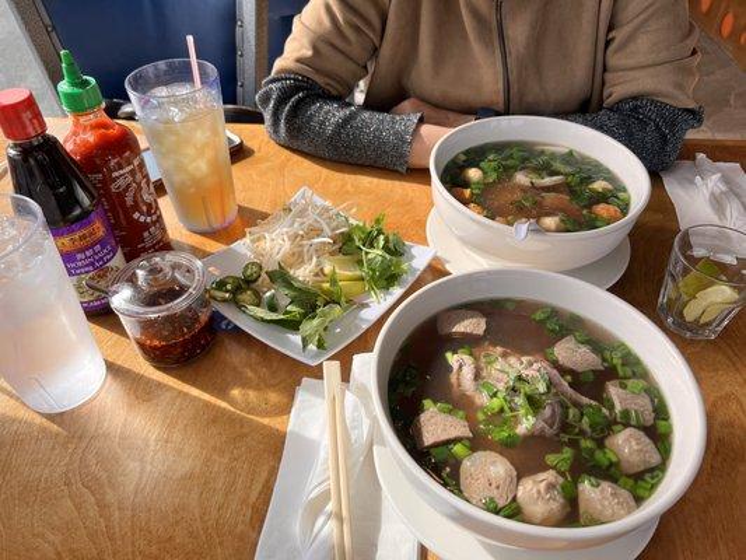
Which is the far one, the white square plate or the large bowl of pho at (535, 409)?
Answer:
the white square plate
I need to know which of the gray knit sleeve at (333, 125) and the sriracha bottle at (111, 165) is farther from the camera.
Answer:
The gray knit sleeve is further.
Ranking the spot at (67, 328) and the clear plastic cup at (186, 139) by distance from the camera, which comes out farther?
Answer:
The farther one is the clear plastic cup at (186, 139).
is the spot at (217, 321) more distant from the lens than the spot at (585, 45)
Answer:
no
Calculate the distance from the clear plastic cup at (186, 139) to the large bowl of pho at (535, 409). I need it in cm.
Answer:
~38.5 cm
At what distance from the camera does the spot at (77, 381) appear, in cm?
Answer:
63.9 cm or so.
